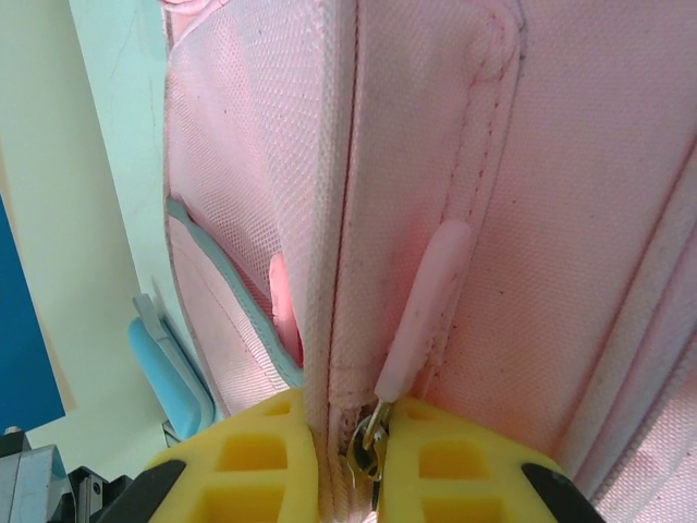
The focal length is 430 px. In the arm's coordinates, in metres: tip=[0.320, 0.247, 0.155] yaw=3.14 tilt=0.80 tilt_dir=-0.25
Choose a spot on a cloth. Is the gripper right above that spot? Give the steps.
Cloth: pixel (523, 218)
Where the gripper would land: (574, 275)
Error right in the picture ≈ 0.021 m, ignoring height (the point only appears left of the landing spot because of the viewpoint)
Error up in the picture ≈ 0.043 m
Picture right, in the arm's axes = (cos(yaw), sin(yaw)) = (cos(3.14), sin(3.14)) = (-1.000, 0.002)
Picture up, in the arm's axes = (-sin(yaw), cos(yaw)) = (-0.002, -1.000)
Move = error right × picture right + error up × picture up = 0.021 × (-1.000, 0.002) + 0.043 × (-0.002, -1.000) = (-0.021, -0.043) m
New position = tip + move = (0.320, 0.247) + (-0.021, -0.043) = (0.299, 0.204) m
Distance to move = √((-0.021)² + (-0.043)²) = 0.048 m
Lined up (within 0.02 m)? 0.048 ≥ 0.02, so no
